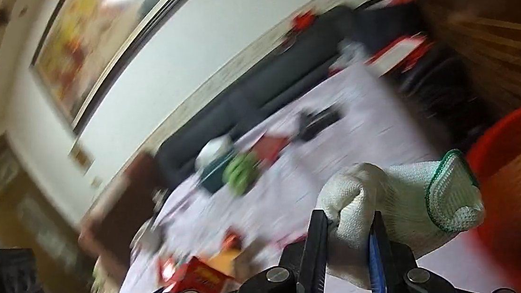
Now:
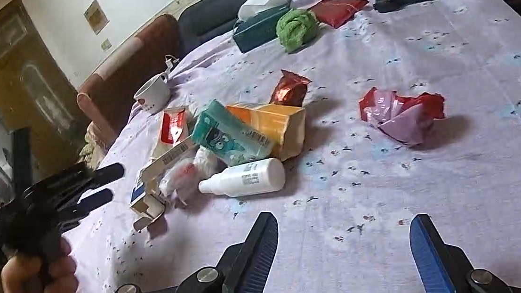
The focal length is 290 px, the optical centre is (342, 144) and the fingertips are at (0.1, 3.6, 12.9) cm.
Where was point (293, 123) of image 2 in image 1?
[237, 264]
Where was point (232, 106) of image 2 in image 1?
[200, 254]
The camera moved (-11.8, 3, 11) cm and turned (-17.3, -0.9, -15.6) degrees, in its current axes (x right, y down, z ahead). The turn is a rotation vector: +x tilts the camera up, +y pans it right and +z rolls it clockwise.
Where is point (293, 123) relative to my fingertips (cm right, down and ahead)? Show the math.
Match in image 1: (237, 264)
Lens distortion: too large to triangulate
Depth by eye ≈ 27.2 cm
Right of the camera = (x - centre x) × depth / focal length = (293 - 342) × 27.2 / 290 = -4.6 cm
Down from the camera = (y - centre y) × depth / focal length = (123 - 144) × 27.2 / 290 = -2.0 cm
Offset = (right, down, depth) - fingertips = (-4.6, -2.0, 27.2) - (0.1, 3.6, 12.9) = (-4.7, -5.6, 14.3) cm
Between the fingers? no
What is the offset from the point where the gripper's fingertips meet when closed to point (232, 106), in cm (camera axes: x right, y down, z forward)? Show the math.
Match in image 1: (200, 254)
Lens distortion: too large to triangulate
Depth by eye ≈ 30.9 cm
Right of the camera ≈ -12.4 cm
Down from the camera ≈ -4.2 cm
Offset = (right, down, depth) - fingertips = (-12.4, -4.2, 30.9) - (0.1, 3.6, 12.9) = (-12.5, -7.8, 18.0) cm
Between the fingers? no
